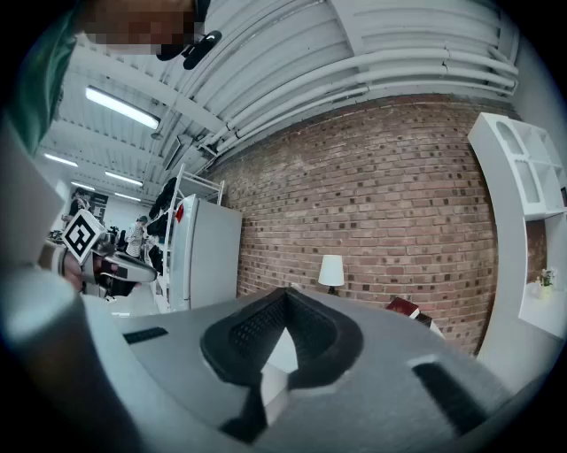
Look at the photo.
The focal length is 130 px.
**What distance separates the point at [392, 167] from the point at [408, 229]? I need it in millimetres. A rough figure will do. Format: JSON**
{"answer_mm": 446}

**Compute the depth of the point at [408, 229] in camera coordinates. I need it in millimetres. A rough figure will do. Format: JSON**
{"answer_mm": 650}

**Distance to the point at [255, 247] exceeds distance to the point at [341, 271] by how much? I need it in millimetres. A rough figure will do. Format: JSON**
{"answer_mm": 580}

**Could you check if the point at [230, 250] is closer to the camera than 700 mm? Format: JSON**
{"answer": false}

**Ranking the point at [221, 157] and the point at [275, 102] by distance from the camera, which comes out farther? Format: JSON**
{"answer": "point at [221, 157]"}

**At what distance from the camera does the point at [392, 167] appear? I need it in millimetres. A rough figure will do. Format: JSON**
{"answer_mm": 753}

